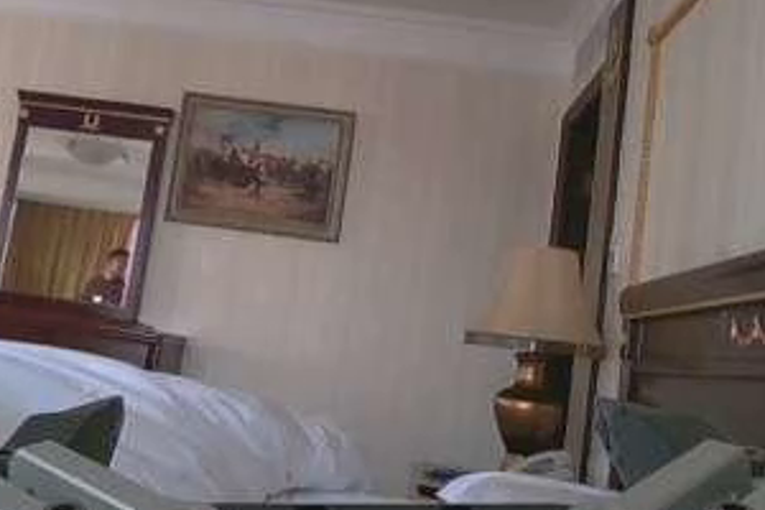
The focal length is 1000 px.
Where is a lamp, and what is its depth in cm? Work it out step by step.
Location: (541, 320)
Edges: (509, 257), (562, 428)
Apparent size = √((562 - 509)² + (428 - 257)²) = 179 px
Real size ≈ 53.4 cm
Distance = focal length × real size / apparent size = 1000 × 53.4 / 179 = 298.3 cm
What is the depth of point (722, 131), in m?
2.212
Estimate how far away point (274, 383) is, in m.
4.330
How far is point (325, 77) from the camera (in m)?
4.561
